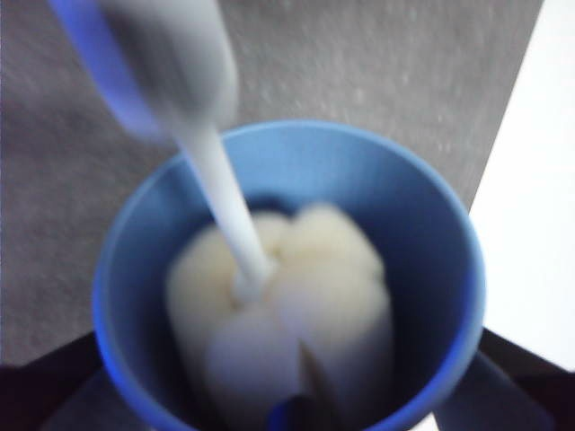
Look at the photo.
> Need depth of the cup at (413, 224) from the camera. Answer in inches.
3.8 inches.
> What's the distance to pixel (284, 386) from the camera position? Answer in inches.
3.2 inches.
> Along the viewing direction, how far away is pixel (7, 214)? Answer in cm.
16.0 centimetres.
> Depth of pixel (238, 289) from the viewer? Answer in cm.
9.4 centimetres.
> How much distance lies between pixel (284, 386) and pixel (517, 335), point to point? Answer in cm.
70.3 centimetres.
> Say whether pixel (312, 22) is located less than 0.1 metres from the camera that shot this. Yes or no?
No.
